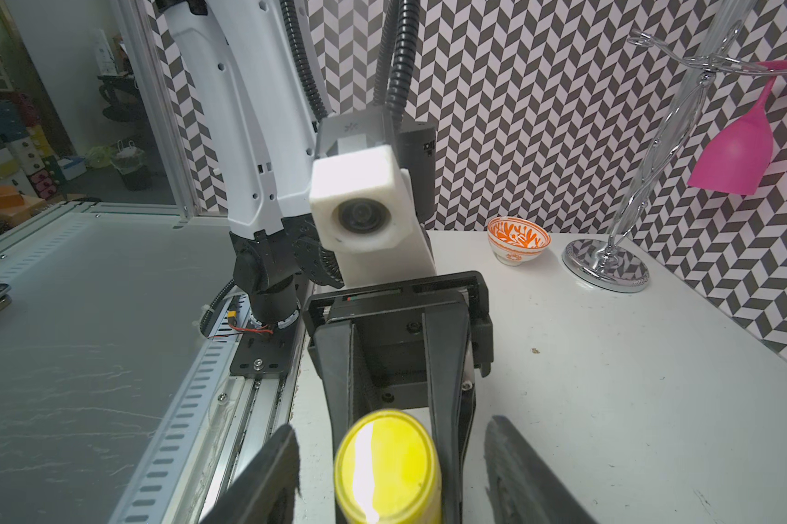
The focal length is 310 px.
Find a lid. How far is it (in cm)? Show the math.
Location: (386, 459)
Endpoints: (335, 466), (440, 466)
Span in the image = 440 - 335 = 105 px
Actual span ≈ 3.1 cm
Distance = focal length × actual span / span in the image = 310 × 3.1 / 105 = 9.2 cm
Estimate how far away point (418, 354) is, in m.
0.167
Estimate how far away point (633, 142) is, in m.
0.643
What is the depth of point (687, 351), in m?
0.475
